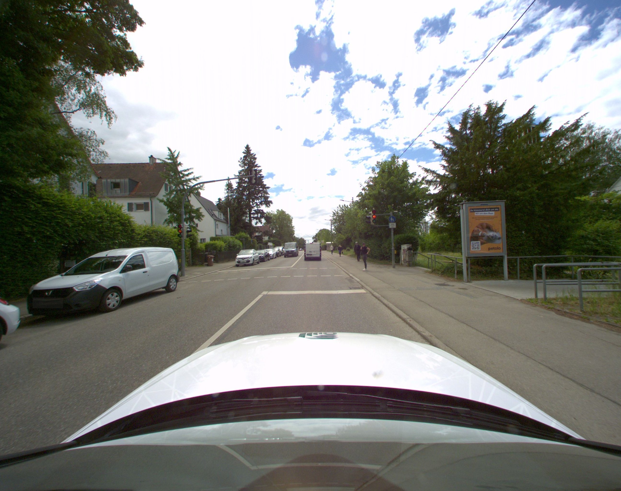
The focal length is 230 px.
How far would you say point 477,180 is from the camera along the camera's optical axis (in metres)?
9.85

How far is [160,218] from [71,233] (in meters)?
17.7

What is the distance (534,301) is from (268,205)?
5387 centimetres

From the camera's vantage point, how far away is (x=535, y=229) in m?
8.93

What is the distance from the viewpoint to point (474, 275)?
377 inches

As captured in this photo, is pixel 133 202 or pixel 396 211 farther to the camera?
pixel 133 202

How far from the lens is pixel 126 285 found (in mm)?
6951

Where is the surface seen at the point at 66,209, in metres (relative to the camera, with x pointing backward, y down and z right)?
(-8.60, -1.25, -9.18)

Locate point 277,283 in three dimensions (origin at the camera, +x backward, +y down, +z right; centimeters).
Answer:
(-979, 162, -157)

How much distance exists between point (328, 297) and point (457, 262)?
7.19 m

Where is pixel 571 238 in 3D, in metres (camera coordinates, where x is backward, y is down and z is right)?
(-9.68, -0.23, 10.70)

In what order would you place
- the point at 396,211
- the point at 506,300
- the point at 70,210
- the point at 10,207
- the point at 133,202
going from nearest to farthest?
the point at 506,300
the point at 10,207
the point at 70,210
the point at 396,211
the point at 133,202

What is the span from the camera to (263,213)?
53.3 meters

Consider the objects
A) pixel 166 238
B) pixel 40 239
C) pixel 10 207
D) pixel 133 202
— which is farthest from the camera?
pixel 133 202

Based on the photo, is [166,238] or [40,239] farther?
[166,238]

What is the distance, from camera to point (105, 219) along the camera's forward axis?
33.8 feet

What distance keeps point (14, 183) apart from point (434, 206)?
1560 centimetres

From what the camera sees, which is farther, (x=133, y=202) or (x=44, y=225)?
(x=133, y=202)

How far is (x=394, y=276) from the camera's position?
10.5 m

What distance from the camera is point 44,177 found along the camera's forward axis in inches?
316

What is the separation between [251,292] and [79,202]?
806cm

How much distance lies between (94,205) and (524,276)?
58.3 ft

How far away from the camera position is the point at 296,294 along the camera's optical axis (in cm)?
754
